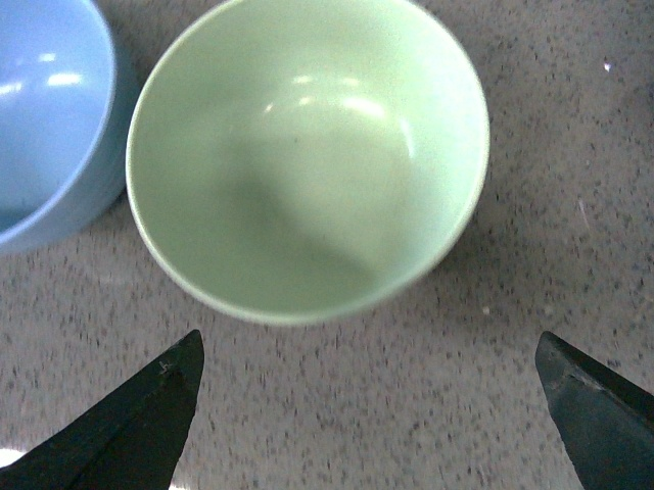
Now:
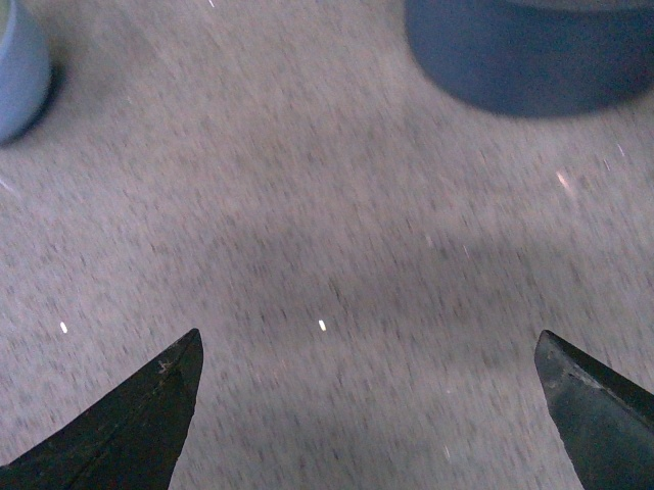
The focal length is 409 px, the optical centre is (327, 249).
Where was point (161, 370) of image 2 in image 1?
on the gripper
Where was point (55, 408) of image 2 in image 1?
out of view
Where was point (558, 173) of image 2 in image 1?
out of view
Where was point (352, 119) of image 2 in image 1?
[611, 257]
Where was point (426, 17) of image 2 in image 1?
out of view
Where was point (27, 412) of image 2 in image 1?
out of view
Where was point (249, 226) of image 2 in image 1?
[466, 407]
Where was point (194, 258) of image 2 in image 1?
[384, 447]
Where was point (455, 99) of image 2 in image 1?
out of view
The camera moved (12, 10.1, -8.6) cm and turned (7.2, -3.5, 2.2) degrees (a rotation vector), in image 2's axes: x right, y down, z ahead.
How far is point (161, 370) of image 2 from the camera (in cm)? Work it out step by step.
Match in image 1: it moves with the camera, so can't triangulate
Depth by eye: about 8.2 cm
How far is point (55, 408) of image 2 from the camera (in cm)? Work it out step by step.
Match in image 1: out of view, so can't triangulate
Depth by eye: about 23.9 cm
